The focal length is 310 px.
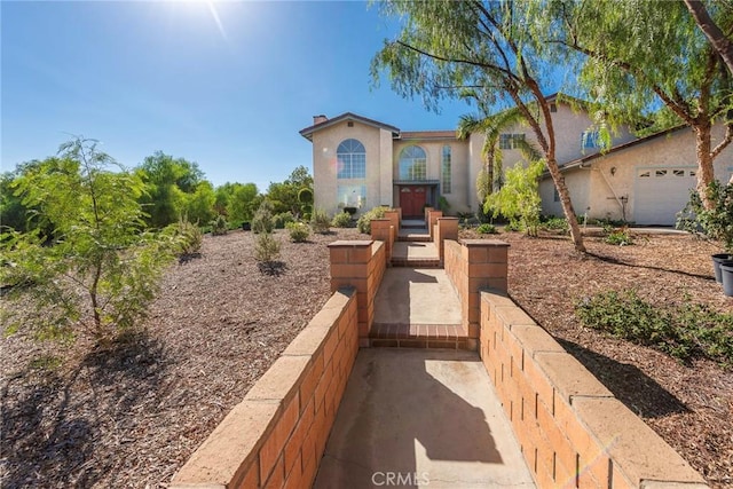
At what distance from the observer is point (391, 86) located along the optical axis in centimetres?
695

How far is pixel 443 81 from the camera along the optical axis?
22.6 ft

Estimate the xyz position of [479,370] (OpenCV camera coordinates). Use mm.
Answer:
(1197, 1337, 3273)

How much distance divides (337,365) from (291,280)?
9.81ft

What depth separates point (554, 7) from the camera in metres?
5.98

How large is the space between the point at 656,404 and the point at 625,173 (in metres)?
15.6

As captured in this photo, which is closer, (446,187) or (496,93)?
(496,93)

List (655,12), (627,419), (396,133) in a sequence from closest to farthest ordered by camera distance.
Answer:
(627,419)
(655,12)
(396,133)

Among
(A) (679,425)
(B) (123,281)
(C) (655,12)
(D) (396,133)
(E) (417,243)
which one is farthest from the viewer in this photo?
(D) (396,133)

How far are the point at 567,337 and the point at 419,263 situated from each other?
12.5 feet

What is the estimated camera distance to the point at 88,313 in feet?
13.8

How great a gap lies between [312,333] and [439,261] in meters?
5.02

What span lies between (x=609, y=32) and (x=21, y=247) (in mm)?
9839

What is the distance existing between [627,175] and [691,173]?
2205 mm

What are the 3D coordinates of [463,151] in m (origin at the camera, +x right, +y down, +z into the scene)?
(6.14, -5.89, 19.58)

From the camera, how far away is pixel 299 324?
12.0 ft

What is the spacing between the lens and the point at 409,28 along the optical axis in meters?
6.31

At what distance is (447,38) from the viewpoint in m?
6.02

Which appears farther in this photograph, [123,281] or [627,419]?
[123,281]

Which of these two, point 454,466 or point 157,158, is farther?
point 157,158

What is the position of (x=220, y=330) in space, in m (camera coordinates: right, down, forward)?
(-1.68, 0.99, 3.55)

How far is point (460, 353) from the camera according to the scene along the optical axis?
142 inches

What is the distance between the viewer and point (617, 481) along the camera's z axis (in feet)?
3.88
